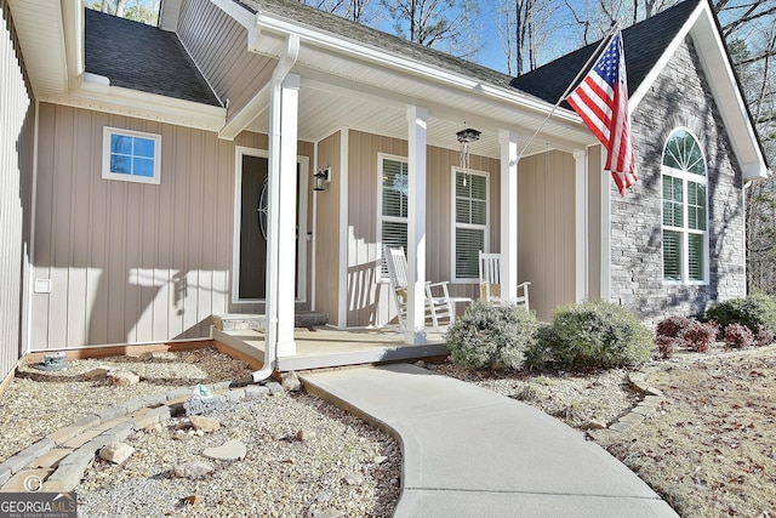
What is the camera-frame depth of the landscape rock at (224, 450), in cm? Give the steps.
Edges: (202, 452), (246, 449)
Physical size parallel to the image plane ≈ 22.9 cm
Apparent size = √((246 − 202)² + (452 − 449)²) = 44 px
Focal length ≈ 470 px
Distance from the camera = focal length × physical size ÷ apparent size = 470 × 22.9 ÷ 44 = 244.6 cm
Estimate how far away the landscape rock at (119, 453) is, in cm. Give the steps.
Edges: (99, 452), (134, 452)
Physical size parallel to the image plane ≈ 17.7 cm
Apparent size = 134 − 99 = 35 px
Distance from the camera = focal length × physical size ÷ apparent size = 470 × 17.7 ÷ 35 = 237.7 cm
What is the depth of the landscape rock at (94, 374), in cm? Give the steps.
Edges: (83, 375), (107, 373)
Physical size parallel to the image plane ≈ 20.2 cm
Apparent size = √((107 − 83)² + (375 − 373)²) = 24 px
Distance from the camera = focal length × physical size ÷ apparent size = 470 × 20.2 ÷ 24 = 395.6 cm
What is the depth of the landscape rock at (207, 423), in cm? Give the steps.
Edges: (190, 422), (220, 425)
Physical size parallel to the image plane ≈ 17.6 cm
Apparent size = √((220 − 190)² + (425 − 422)²) = 30 px
Distance from the camera = focal length × physical size ÷ apparent size = 470 × 17.6 ÷ 30 = 275.7 cm
